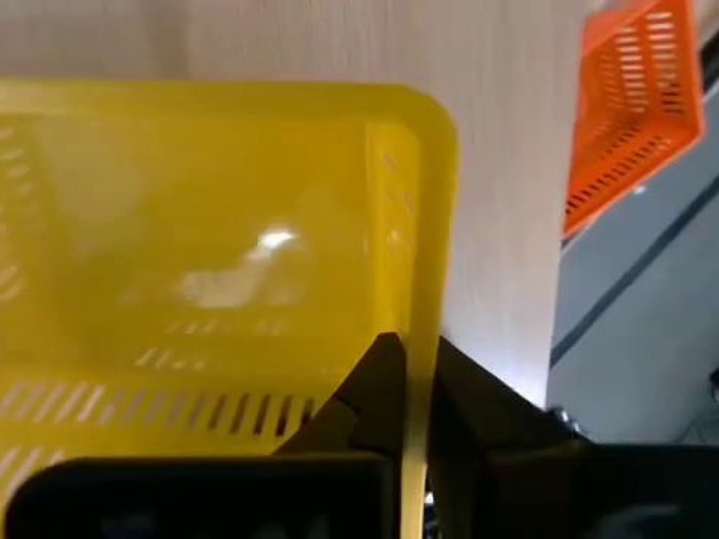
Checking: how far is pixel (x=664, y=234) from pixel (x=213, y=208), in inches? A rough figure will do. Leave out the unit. 82
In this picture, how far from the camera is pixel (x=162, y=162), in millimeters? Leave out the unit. 164
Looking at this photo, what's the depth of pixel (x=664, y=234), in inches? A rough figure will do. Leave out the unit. 72
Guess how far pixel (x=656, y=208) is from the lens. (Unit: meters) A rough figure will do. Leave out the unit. 1.77
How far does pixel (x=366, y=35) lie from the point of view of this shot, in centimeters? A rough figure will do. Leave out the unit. 16
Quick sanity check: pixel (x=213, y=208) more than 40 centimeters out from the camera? no
